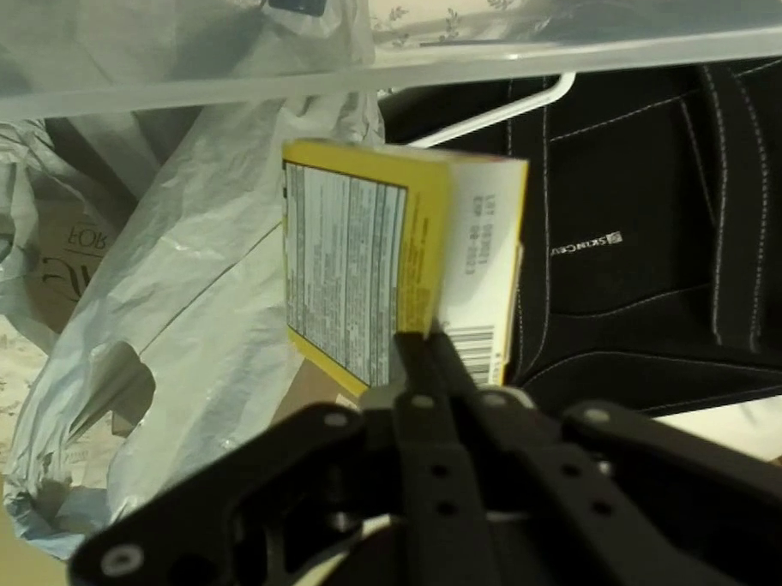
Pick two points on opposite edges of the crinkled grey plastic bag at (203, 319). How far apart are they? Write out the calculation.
Real size ≈ 12.0 cm
Edge pixels: (103, 263), (295, 371)
Apparent size = √((295 - 103)² + (371 - 263)²) = 220 px
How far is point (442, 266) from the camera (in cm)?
16.1
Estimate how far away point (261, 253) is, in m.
0.33
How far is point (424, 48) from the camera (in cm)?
45.9
